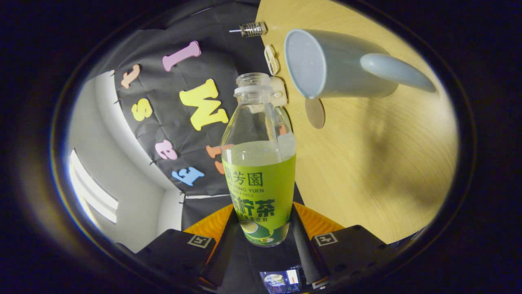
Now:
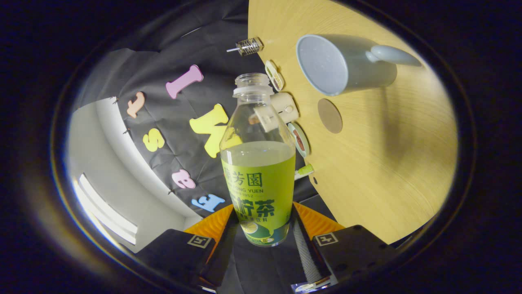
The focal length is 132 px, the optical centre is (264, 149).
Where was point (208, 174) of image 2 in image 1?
[191, 147]
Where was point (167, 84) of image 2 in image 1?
[164, 57]
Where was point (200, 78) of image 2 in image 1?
[198, 53]
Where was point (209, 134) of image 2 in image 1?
[196, 107]
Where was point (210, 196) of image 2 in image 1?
[190, 169]
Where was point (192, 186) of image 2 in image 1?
[174, 157]
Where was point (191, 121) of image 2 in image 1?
[181, 93]
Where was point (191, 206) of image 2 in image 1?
[171, 178]
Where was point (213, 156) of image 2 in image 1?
[198, 128]
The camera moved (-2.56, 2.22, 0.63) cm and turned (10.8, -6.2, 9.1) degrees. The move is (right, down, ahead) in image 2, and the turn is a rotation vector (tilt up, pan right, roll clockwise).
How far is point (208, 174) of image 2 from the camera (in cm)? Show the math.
In image 1: (191, 147)
Lens distortion: too large to triangulate
Depth: about 96.4 cm
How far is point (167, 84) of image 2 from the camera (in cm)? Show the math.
In image 1: (164, 57)
Lens distortion: too large to triangulate
Depth: about 61.2 cm
